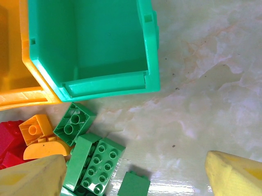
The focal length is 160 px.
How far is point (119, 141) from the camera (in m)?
0.21
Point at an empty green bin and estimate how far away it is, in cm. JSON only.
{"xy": [94, 45], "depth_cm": 22.6}
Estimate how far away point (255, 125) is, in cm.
18.2
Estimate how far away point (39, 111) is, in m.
0.24
